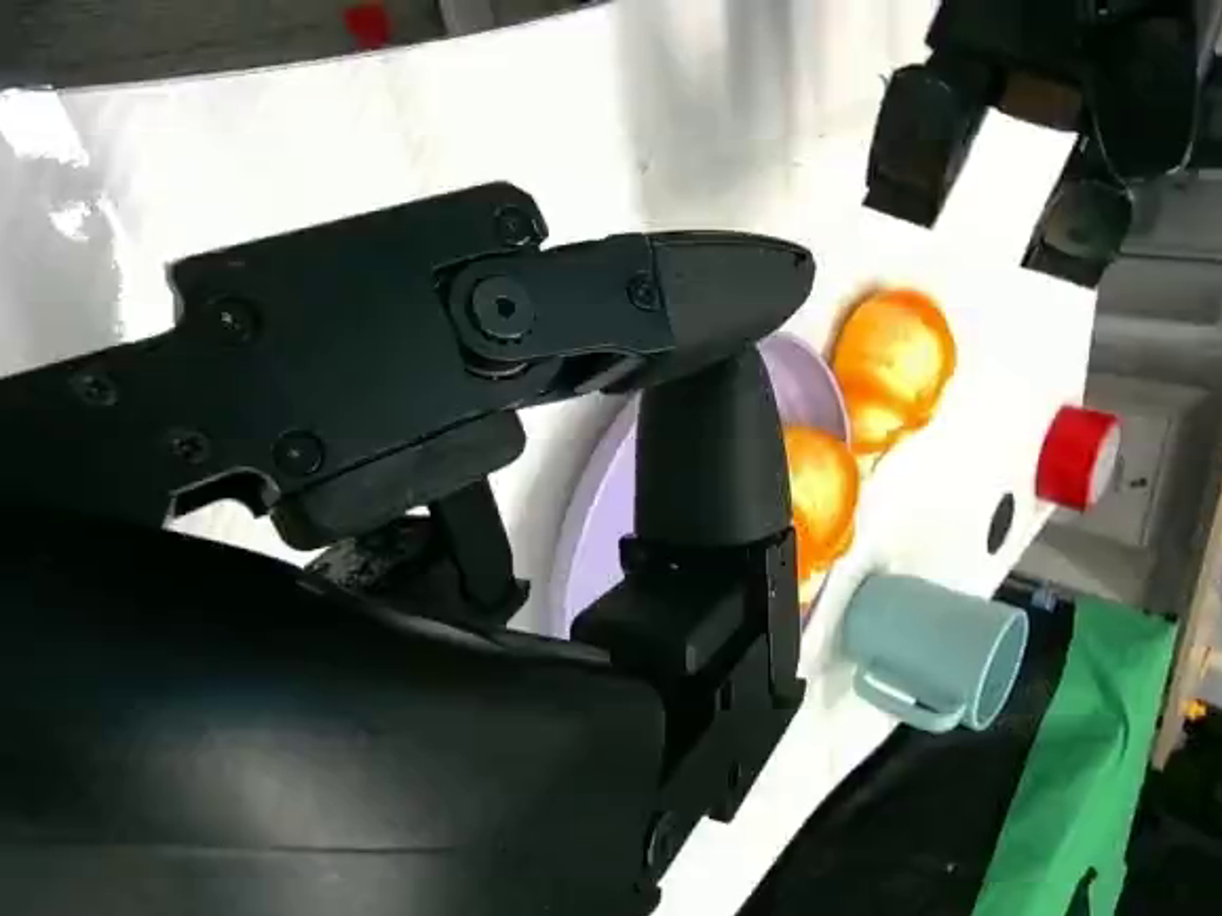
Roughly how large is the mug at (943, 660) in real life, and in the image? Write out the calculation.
Real size ≈ 11.7 cm
Edges: (841, 631), (1013, 681)
Size in pixels = √((1013 - 841)² + (681 - 631)²) = 179 px
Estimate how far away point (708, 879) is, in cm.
48.6
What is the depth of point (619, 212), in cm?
28.8
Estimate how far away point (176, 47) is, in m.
0.70
